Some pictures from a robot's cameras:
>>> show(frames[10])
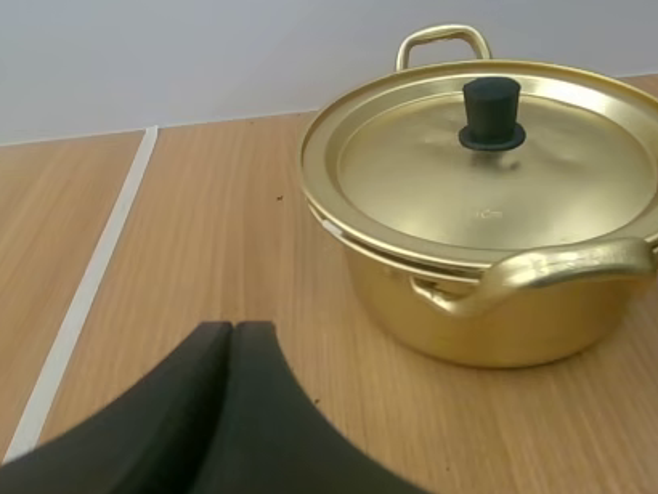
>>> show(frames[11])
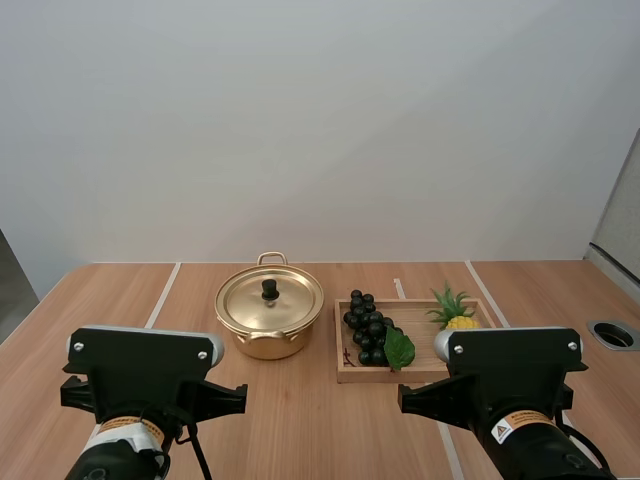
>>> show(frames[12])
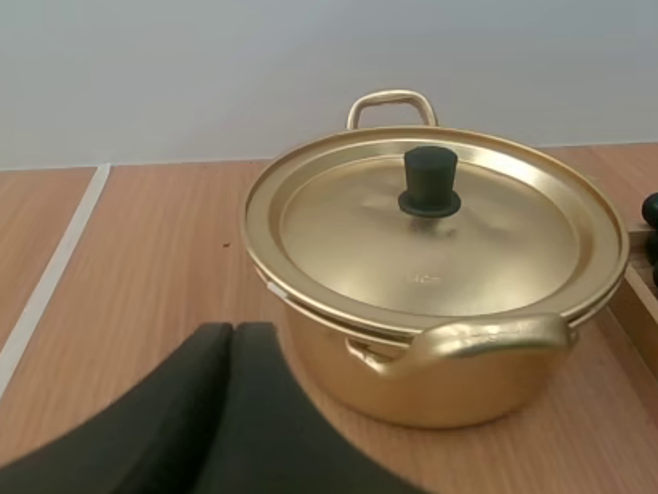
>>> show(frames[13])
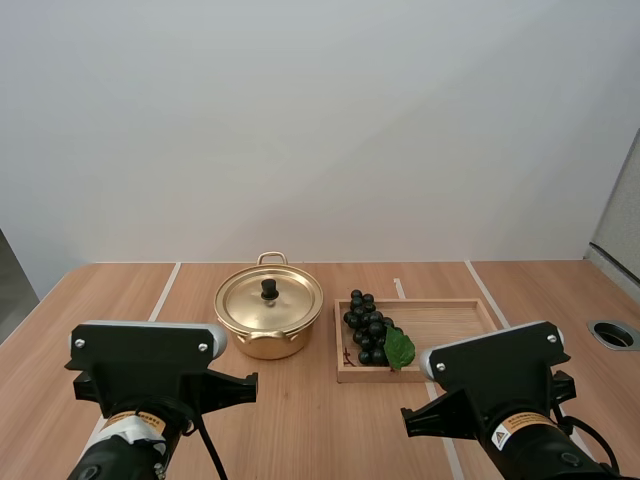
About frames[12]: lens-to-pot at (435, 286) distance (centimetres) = 24.4
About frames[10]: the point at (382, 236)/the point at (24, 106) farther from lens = point at (24, 106)
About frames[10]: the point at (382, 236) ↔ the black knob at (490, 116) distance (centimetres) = 7.0
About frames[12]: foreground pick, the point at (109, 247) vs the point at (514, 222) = point at (514, 222)
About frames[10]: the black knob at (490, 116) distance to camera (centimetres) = 25.3
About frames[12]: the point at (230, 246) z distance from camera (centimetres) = 39.4
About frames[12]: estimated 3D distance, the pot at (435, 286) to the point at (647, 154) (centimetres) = 32.7
